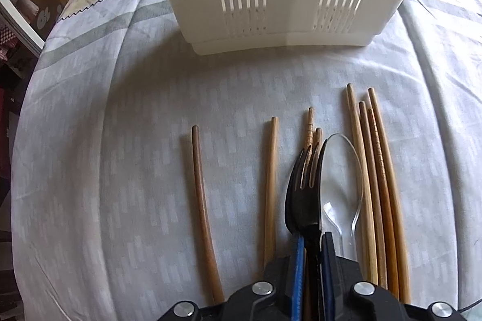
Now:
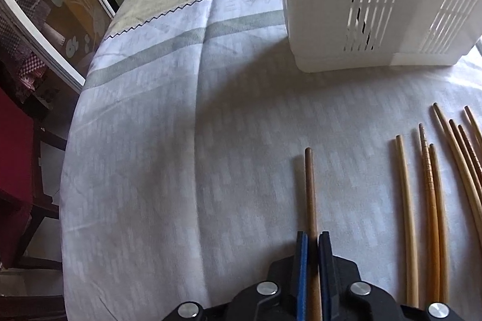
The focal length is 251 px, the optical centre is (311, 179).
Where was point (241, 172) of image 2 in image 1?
[131, 148]
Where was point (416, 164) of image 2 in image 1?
[293, 147]
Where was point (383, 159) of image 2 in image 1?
[253, 140]
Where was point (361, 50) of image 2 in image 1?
[247, 32]
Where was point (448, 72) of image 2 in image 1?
[357, 53]
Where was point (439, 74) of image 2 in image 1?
[345, 54]
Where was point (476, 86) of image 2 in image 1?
[389, 68]
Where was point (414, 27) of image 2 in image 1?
[300, 6]
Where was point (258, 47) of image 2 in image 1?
[168, 31]
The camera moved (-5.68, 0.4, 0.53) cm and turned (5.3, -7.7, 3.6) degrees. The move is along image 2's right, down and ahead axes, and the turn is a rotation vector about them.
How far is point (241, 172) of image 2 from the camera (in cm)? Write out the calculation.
Match in image 1: (131, 148)
Lens distortion: too large to triangulate
Estimated depth ~ 13.9 cm
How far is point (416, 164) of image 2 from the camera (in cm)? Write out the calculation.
Match in image 1: (293, 147)
Lens distortion: too large to triangulate
Estimated depth ~ 14.1 cm
